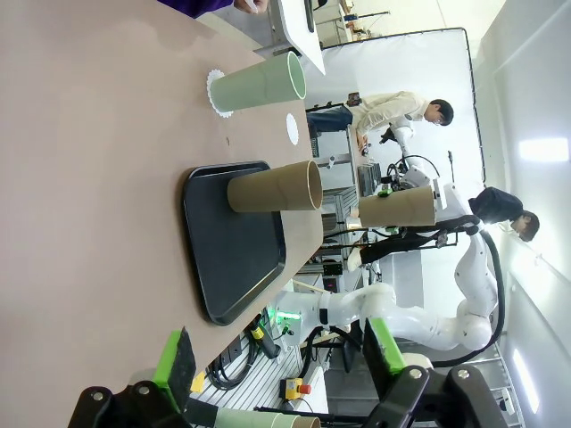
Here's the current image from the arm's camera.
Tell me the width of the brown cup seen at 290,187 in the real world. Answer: The brown cup seen at 290,187 measures 73 mm across.
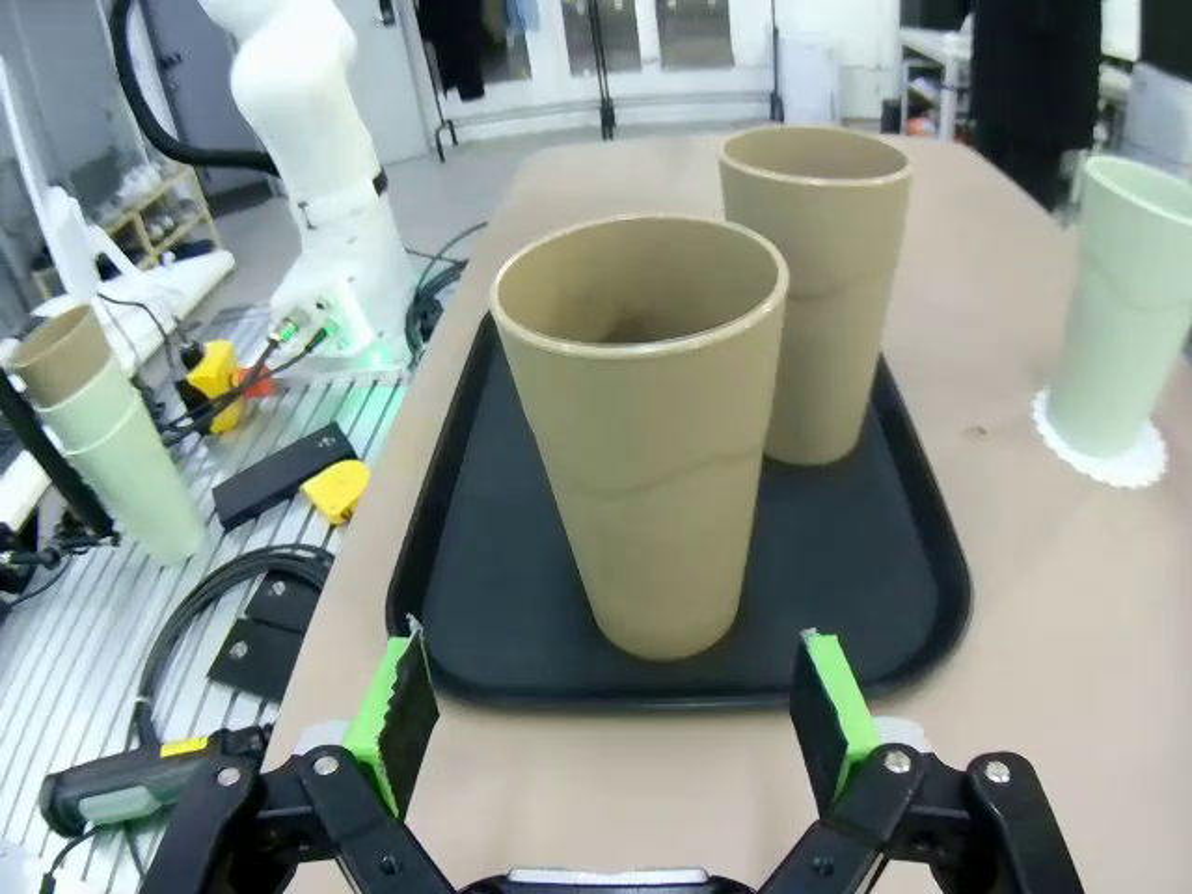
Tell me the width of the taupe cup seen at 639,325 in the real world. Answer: The taupe cup seen at 639,325 measures 72 mm across.
